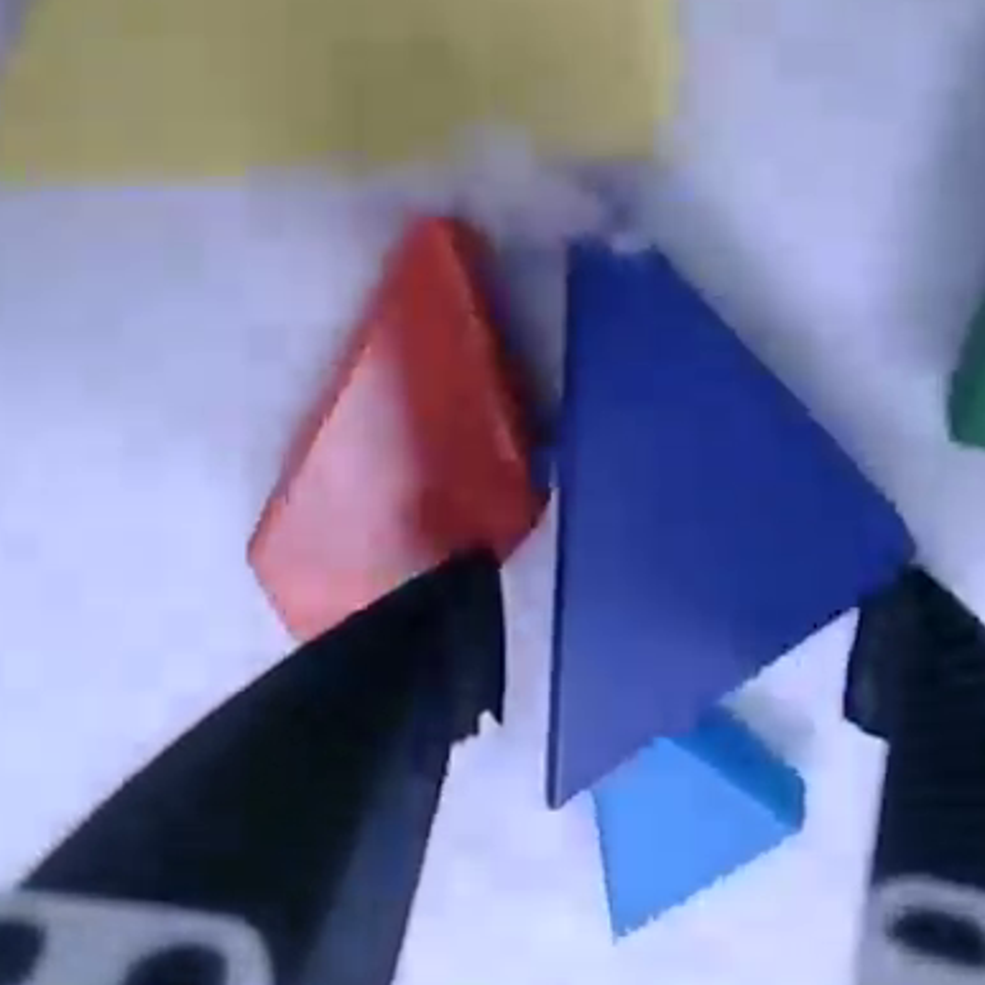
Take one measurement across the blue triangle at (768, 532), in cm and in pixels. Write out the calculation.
Actual span ≈ 3.3 cm
Endpoints: (559, 525), (906, 537)
Apparent span = √((906 - 559)² + (537 - 525)²) = 347 px
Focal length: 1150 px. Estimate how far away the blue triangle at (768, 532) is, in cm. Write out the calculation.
Depth = focal length · actual span / apparent span = 1150 · 3.3 / 347 = 10.9 cm
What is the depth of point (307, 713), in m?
0.099
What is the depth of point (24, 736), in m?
0.166
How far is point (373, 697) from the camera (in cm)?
10.1
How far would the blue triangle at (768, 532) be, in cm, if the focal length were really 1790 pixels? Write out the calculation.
Depth = focal length · actual span / apparent span = 1790 · 3.3 / 347 = 17.0 cm
